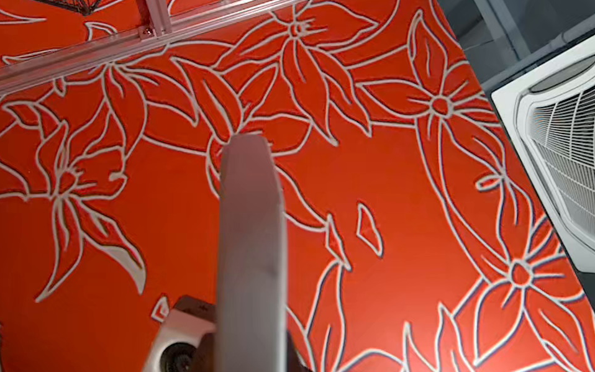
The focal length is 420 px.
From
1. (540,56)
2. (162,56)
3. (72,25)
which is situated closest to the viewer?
(72,25)

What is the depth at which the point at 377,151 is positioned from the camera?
78.7cm

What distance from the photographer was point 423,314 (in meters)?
0.767

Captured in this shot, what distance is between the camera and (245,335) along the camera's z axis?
6.6 cm

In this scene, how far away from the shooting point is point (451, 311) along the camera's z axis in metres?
0.776

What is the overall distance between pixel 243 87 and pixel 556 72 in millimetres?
1847

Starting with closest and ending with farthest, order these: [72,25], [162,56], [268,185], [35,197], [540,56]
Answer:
[268,185]
[72,25]
[35,197]
[162,56]
[540,56]

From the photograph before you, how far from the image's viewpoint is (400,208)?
0.782 meters

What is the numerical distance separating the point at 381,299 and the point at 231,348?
2.368 ft

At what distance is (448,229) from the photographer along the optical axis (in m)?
0.792

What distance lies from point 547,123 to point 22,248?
2.299m

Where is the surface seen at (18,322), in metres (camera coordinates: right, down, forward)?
(-0.447, 0.203, 0.650)

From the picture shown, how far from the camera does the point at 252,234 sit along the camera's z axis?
67 millimetres

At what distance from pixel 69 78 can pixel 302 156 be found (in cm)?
44.9

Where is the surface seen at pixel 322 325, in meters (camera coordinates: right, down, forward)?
(0.035, 0.205, 0.737)

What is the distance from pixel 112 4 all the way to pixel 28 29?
0.454 feet

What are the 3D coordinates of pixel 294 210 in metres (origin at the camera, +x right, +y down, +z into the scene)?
(-0.009, 0.035, 0.749)

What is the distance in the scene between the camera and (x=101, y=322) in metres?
0.675

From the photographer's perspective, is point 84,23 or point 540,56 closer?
point 84,23

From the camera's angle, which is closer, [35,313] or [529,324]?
[35,313]

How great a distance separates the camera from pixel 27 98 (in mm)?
684

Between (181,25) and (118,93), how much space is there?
0.165 meters

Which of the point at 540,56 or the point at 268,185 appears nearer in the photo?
the point at 268,185
